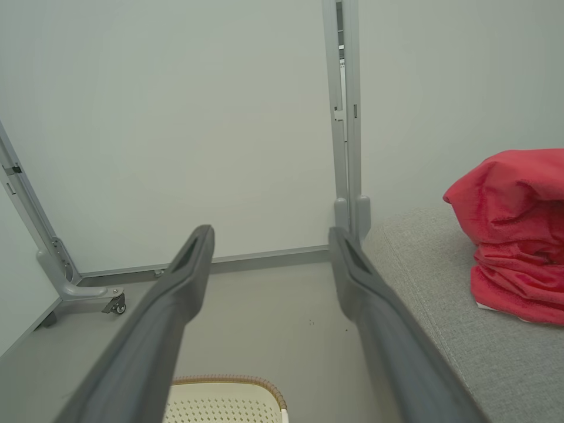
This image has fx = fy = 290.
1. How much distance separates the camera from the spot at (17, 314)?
28.0 in
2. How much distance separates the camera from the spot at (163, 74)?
28.7 in
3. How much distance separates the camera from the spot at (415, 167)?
32.9 in
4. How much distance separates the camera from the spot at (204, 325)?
31.2 in
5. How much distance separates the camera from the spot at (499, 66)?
28.7 in
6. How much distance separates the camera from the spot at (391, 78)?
29.3 in
